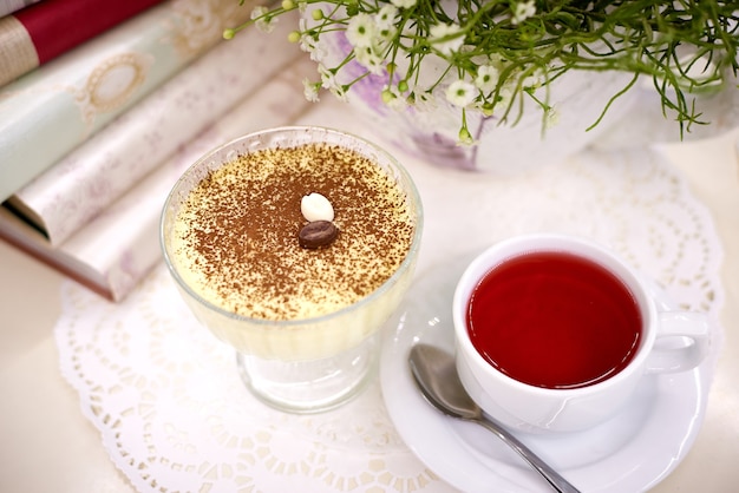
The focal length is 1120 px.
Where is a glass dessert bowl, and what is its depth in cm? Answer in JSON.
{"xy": [295, 256], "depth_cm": 46.9}
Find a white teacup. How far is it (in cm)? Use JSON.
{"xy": [566, 314], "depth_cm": 47.6}
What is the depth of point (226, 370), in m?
0.517
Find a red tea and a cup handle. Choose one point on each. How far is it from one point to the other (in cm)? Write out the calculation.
Red tea: at (554, 320), depth ~ 47.4 cm
Cup handle: at (679, 342), depth ~ 47.8 cm
Difference across the image ~ 5.5 cm
Depth difference = 47.8 - 47.4 = 0.4 cm
Total distance = sqrt(difference across the image**2 + depth difference**2) = sqrt(5.5**2 + 0.4**2) = 5.5 cm
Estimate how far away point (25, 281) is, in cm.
54.4
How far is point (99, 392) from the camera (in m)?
0.504
